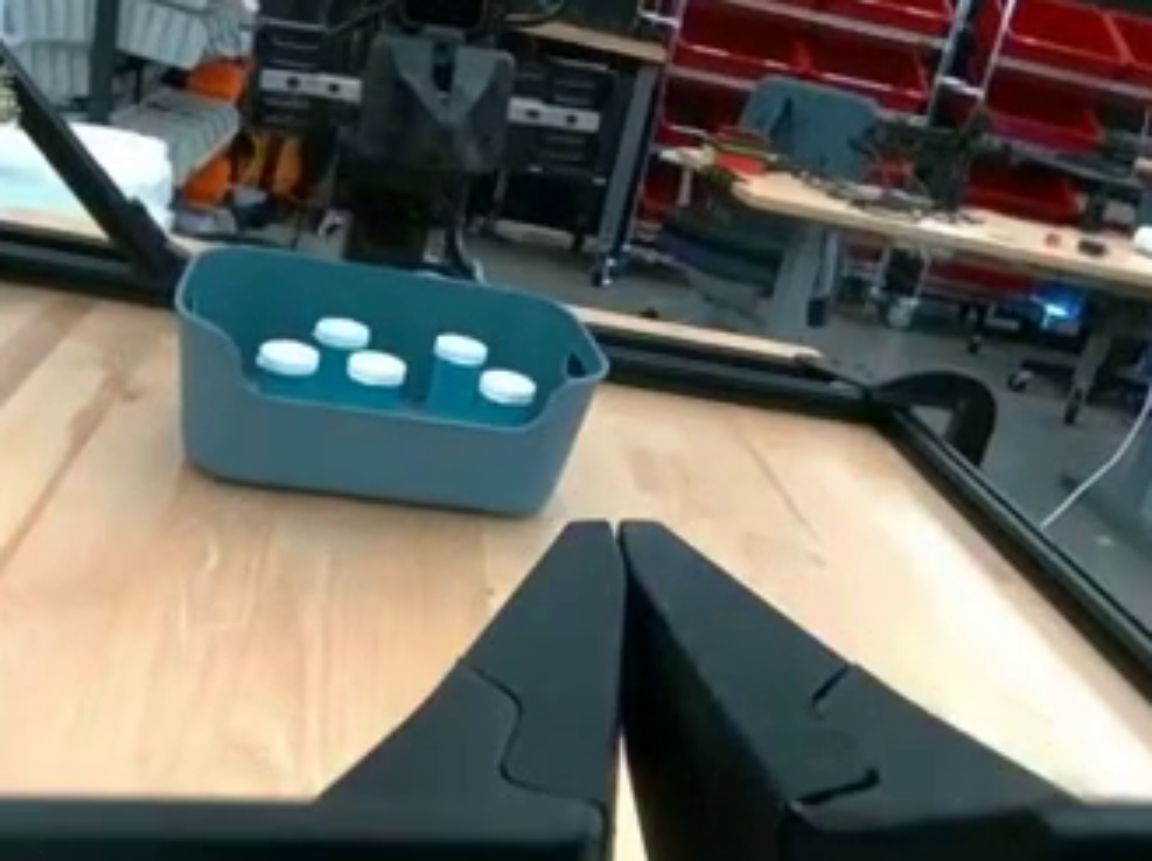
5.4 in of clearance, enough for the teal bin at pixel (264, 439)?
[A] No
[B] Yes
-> [A] No
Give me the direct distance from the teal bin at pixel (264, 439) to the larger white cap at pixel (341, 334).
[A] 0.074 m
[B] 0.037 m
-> [A] 0.074 m
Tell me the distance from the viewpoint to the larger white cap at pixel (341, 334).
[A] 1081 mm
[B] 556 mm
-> [B] 556 mm
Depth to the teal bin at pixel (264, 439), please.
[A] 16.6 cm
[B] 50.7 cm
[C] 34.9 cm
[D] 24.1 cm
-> [B] 50.7 cm
